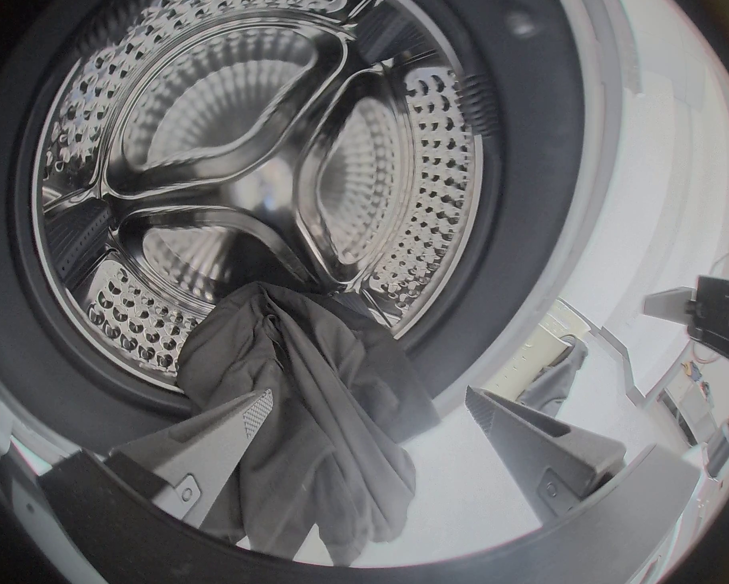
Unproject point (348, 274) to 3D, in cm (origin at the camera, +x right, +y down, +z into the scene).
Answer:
(-3.3, -3.5, 41.4)

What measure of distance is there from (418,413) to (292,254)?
0.279 meters

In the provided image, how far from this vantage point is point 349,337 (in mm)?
200

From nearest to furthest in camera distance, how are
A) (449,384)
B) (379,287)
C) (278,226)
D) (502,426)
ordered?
(502,426) → (449,384) → (278,226) → (379,287)

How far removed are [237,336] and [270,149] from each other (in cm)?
22.2

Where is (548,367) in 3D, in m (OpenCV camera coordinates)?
(0.428, 0.178, 0.369)

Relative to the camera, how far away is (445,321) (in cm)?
17.6

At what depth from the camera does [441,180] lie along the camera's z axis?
0.955 feet

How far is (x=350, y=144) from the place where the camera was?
0.278 m

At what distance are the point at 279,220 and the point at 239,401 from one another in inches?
10.09

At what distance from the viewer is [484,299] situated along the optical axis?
14.6cm

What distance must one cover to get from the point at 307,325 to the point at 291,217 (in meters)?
0.166

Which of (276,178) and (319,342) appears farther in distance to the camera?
(276,178)

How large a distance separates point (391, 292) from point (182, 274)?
0.367 m

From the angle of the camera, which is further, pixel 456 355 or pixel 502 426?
pixel 456 355

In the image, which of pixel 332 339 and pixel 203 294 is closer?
pixel 332 339

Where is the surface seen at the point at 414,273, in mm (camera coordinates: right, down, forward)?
(86, -31, 352)

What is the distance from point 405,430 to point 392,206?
14.71 inches

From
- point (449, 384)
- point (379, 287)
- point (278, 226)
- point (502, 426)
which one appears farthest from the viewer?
point (379, 287)

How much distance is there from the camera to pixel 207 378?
0.147 meters

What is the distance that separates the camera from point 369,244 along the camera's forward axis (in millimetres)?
420

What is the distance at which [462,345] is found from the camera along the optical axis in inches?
6.27

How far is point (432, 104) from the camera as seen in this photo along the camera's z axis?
0.218 meters
